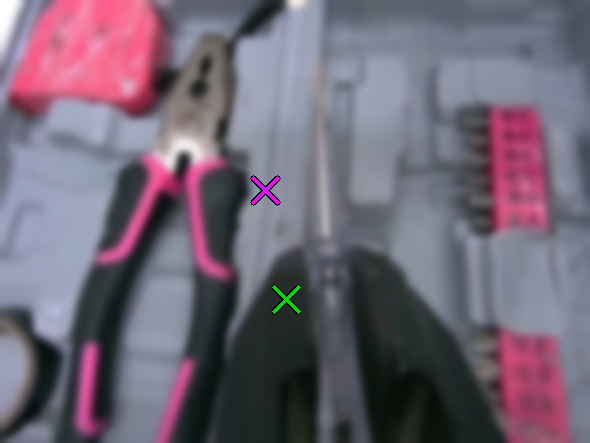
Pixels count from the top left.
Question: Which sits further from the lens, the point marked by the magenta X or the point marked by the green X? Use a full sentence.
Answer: Of the point marked by the green X and the point marked by the magenta X, the more distant from the viewpoint is the point marked by the magenta X.

